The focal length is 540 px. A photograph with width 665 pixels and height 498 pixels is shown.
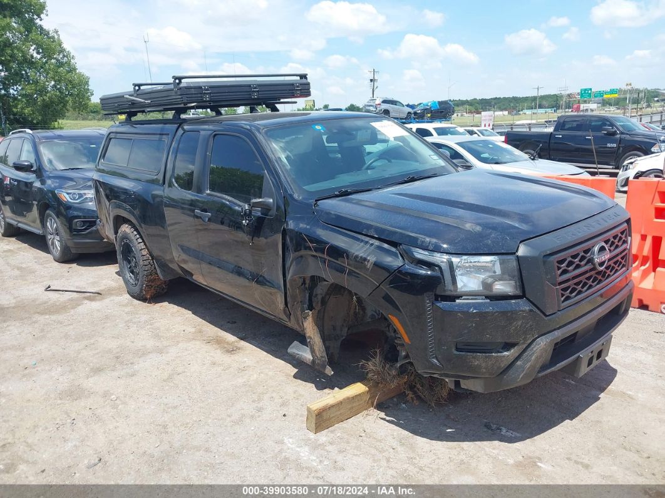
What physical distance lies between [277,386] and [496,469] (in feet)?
5.75

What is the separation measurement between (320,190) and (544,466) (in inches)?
87.9

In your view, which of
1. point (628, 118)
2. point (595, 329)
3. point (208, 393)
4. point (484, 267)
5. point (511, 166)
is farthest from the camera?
point (628, 118)

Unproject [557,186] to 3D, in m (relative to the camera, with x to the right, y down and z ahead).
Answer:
(1.65, -0.46, 3.96)

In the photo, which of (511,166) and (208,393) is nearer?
(208,393)

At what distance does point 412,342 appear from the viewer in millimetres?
3035

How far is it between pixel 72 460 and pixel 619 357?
4050mm

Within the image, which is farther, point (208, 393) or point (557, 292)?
point (208, 393)

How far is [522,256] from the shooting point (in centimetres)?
286

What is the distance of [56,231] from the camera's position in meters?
8.09

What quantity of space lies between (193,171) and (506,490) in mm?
3528

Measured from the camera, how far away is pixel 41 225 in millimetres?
8492

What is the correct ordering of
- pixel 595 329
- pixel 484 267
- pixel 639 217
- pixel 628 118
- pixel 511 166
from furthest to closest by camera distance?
pixel 628 118 → pixel 511 166 → pixel 639 217 → pixel 595 329 → pixel 484 267

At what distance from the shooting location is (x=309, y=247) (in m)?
3.54

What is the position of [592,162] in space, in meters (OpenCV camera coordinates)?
(7.91, -2.63, 16.42)

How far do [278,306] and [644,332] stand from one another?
3.21m

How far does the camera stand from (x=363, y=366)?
4.26 meters

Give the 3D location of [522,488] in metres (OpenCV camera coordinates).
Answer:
(1.01, 1.27, 2.86)

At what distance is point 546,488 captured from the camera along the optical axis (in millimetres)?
2855

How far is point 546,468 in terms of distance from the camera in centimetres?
302

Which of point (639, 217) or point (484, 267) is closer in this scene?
point (484, 267)

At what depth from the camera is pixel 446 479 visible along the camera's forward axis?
297cm

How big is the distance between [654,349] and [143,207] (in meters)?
4.89
